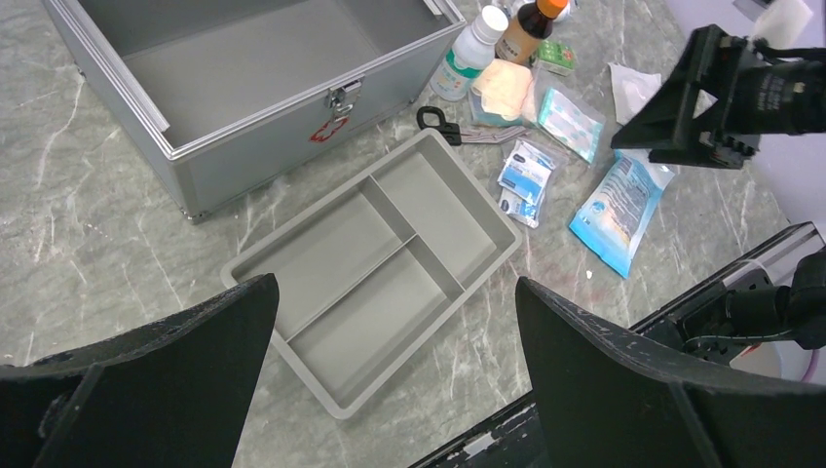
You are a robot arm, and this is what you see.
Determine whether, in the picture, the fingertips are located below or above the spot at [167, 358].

above

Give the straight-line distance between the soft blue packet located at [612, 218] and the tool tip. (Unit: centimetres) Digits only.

42.1

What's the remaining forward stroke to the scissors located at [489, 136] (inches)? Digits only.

11.9

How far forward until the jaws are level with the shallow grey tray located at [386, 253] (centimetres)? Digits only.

15.1

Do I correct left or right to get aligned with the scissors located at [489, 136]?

right

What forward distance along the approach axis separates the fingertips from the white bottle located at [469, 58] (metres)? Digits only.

0.314

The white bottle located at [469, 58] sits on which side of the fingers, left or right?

right

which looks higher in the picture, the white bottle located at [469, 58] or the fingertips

the white bottle located at [469, 58]

